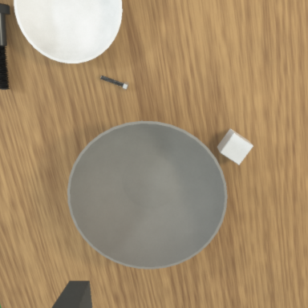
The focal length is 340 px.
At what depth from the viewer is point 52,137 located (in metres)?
0.47

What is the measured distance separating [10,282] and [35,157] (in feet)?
0.68

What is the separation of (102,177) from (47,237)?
13.4 cm

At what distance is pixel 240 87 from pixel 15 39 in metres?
0.29

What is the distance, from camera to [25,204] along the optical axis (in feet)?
1.62

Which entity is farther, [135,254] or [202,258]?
[202,258]

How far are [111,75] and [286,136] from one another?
0.798 ft

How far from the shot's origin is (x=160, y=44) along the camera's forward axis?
1.389 feet

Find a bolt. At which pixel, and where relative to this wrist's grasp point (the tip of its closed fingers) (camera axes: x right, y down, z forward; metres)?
[116, 82], offset (-0.068, -0.132, 0.334)

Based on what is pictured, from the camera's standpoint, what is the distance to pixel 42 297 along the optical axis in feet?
1.76

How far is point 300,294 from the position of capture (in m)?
0.51

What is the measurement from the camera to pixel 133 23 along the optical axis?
1.373 ft

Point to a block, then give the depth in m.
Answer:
(234, 147), 0.423 m

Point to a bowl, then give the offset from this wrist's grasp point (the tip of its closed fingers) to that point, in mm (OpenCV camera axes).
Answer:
(147, 195), offset (-29, 17, 377)

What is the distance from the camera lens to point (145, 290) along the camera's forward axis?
0.52 metres

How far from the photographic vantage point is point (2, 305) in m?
0.55

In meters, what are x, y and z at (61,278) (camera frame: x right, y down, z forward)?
(-0.141, 0.190, 0.525)

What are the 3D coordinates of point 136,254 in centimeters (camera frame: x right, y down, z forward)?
(-2.4, 13.4, 45.4)
